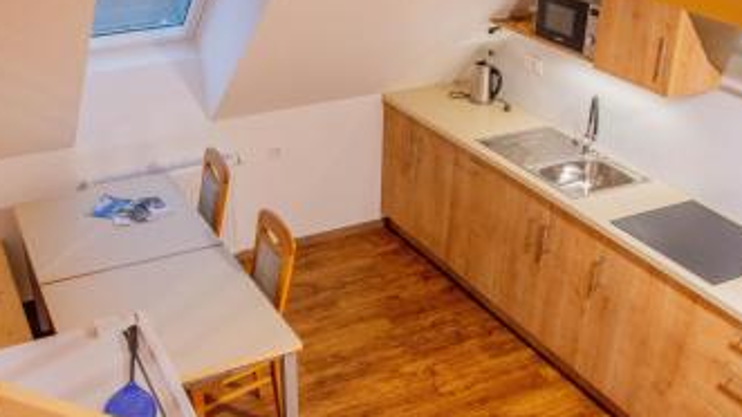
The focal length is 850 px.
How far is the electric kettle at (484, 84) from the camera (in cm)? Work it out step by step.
Opposite edges: (486, 59), (486, 104)
Actual size ~ 25.6 cm
Size in the image = 104 - 59 = 45 px
Distance = focal length * actual size / size in the image = 850 * 25.6 / 45 = 483.6 cm
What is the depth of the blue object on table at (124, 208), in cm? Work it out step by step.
Opposite edges: (92, 209), (164, 210)
Actual size ~ 34.2 cm
Size in the image = sqrt((164 - 92)**2 + (210 - 209)**2) = 72 px
Distance = focal length * actual size / size in the image = 850 * 34.2 / 72 = 403.8 cm
